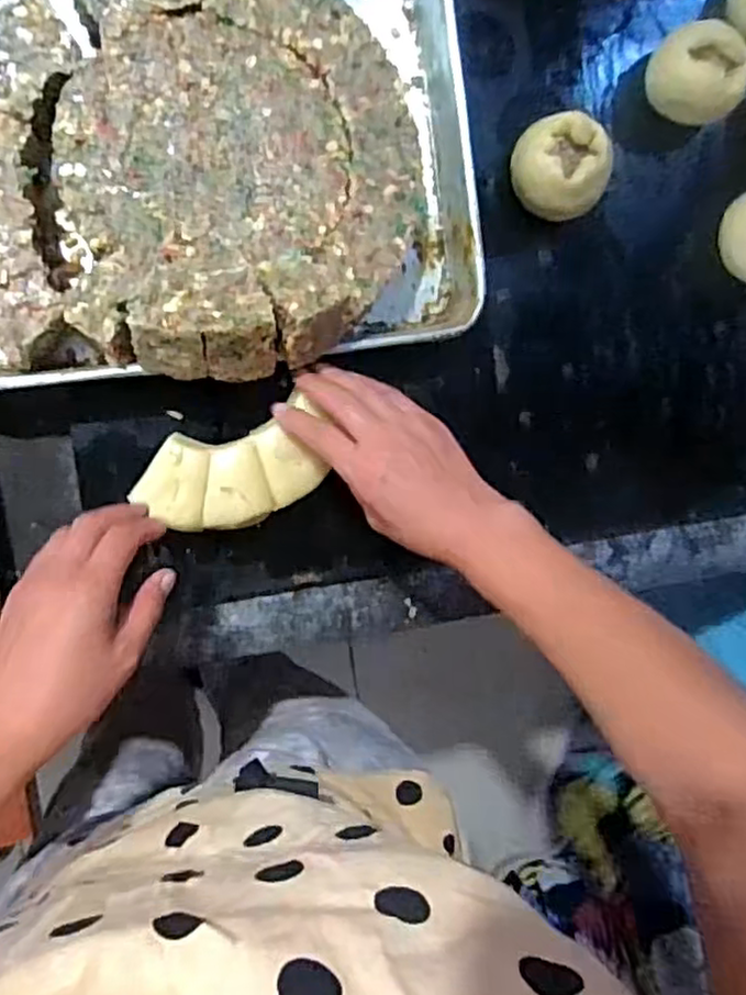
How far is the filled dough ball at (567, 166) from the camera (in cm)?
58.7
